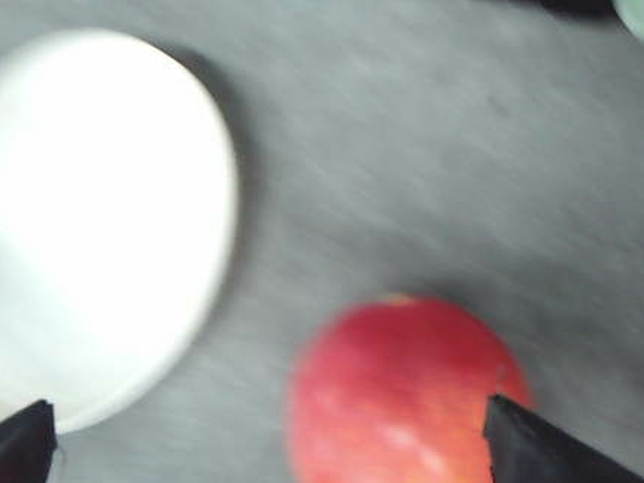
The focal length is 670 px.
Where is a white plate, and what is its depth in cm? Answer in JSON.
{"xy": [73, 209], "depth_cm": 36.2}
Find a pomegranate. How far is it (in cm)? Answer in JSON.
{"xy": [395, 380], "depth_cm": 20.4}
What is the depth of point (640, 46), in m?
0.255
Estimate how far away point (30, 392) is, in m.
0.337
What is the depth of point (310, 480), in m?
0.217
